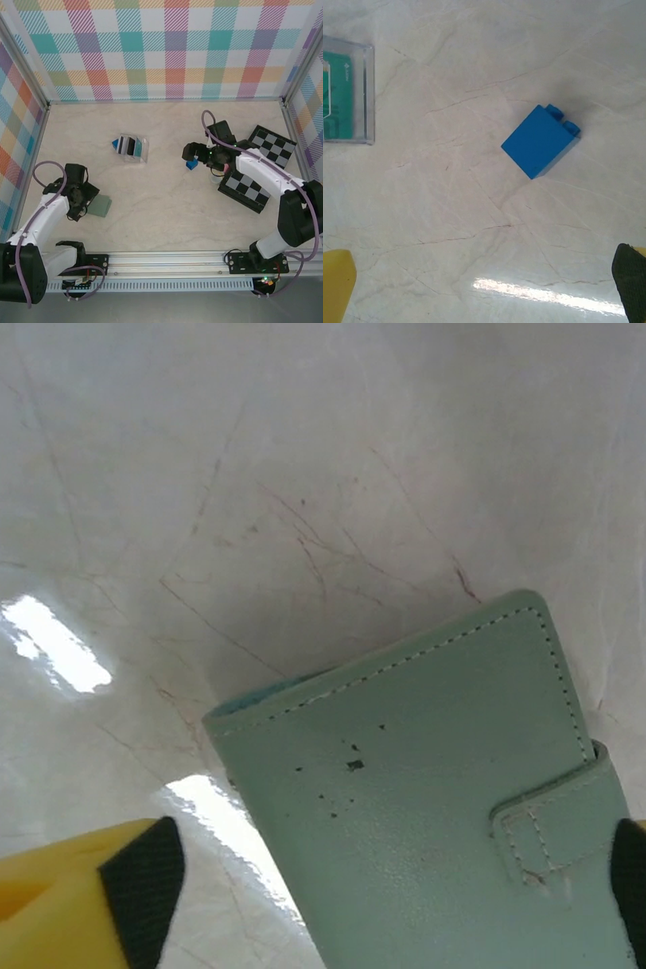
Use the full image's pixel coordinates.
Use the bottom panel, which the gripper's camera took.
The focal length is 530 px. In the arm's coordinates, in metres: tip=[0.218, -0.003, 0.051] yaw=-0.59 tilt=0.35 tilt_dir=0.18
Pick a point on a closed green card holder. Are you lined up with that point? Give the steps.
Closed green card holder: at (425, 781)
Going straight down, the gripper lands at: (375, 801)
Offset right in the image ≈ 0.011 m
Offset up in the image ≈ 0.004 m
Image right, in the arm's axes = (cos(yaw), sin(yaw)) = (cos(-0.59), sin(-0.59)) = (0.831, -0.556)
Image up, in the arm's axes = (-sin(yaw), cos(yaw)) = (0.556, 0.831)
Move = offset right · image right + offset up · image up = 0.011 · (0.831, -0.556) + 0.004 · (0.556, 0.831) = (0.011, -0.003) m
Goal = tip + move = (0.218, -0.003) + (0.011, -0.003) = (0.229, -0.006) m
Distance to move = √(0.011² + (-0.003)²) = 0.011 m
Lined up (within 0.02 m)? 0.011 < 0.02, so yes
